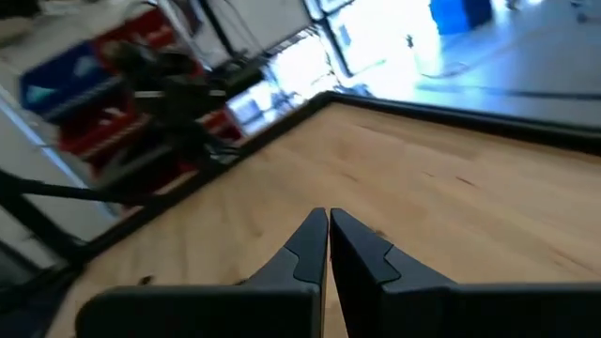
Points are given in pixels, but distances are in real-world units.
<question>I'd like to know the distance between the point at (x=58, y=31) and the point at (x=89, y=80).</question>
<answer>Roughly 61.3 cm</answer>
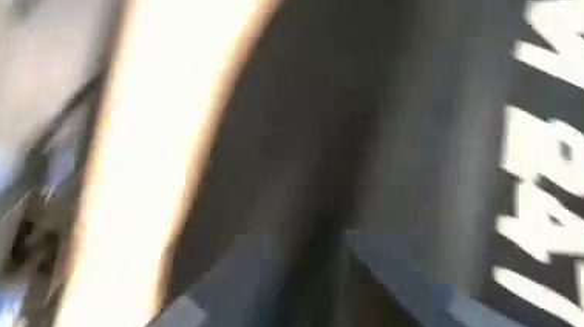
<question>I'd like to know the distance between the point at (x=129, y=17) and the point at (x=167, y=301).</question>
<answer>Roughly 19.8 cm</answer>
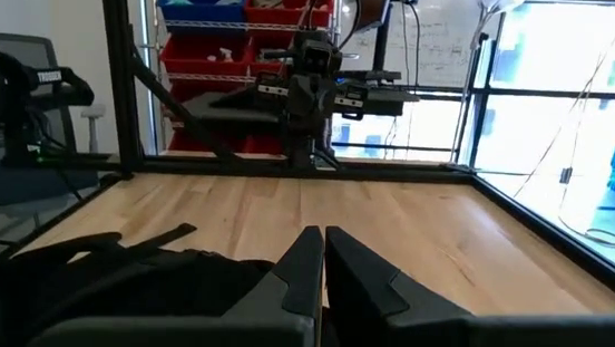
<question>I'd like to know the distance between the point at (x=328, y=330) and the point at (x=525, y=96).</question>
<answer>Roughly 389.5 cm</answer>
